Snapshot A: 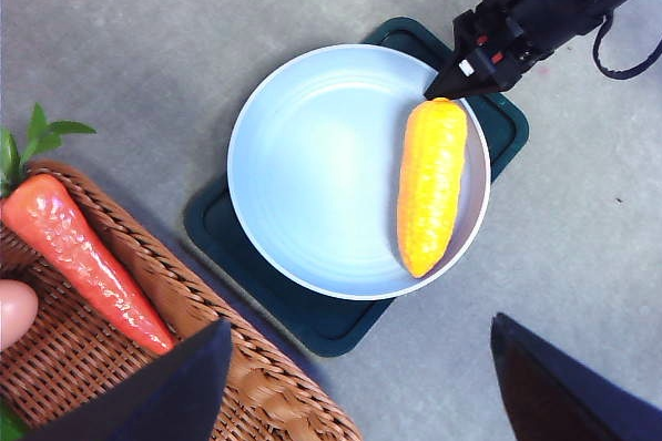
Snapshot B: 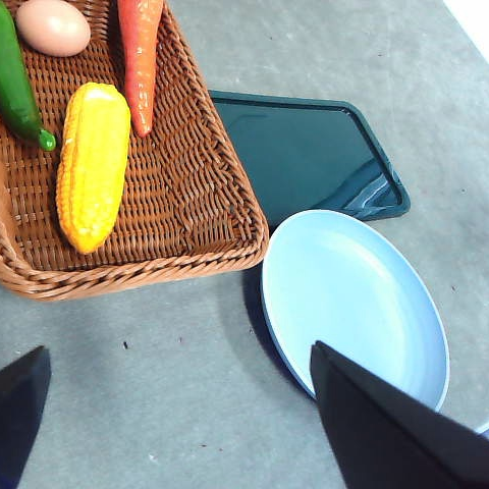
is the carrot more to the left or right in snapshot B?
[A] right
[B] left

B

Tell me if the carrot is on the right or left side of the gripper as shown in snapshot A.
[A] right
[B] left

B

